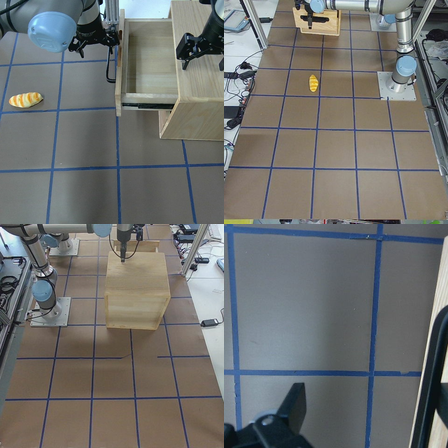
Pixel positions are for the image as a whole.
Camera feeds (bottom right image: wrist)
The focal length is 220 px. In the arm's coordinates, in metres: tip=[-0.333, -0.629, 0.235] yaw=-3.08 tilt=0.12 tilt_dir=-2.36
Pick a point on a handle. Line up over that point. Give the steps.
Handle: pixel (434, 364)
Going straight down, the gripper lands at: (352, 340)
Gap right in the picture ≈ 0.036 m
Gap up in the picture ≈ 0.024 m, after correcting for the viewing angle (in raw pixels, the point is below the landing spot)
Picture right, in the arm's axes = (cos(yaw), sin(yaw)) = (cos(-3.08), sin(-3.08)) = (-0.998, -0.062)
Picture up, in the arm's axes = (-sin(yaw), cos(yaw)) = (0.062, -0.998)
Move = gap right * picture right + gap up * picture up = 0.036 * (-0.998, -0.062) + 0.024 * (0.062, -0.998) = (-0.034, -0.026) m
Target = tip + move = (-0.333, -0.629) + (-0.034, -0.026) = (-0.367, -0.655) m
Distance to move = sqrt((-0.034)^2 + (-0.026)^2) = 0.043 m
Lined up before the move (within 0.02 m)? 0.043 >= 0.02, so no
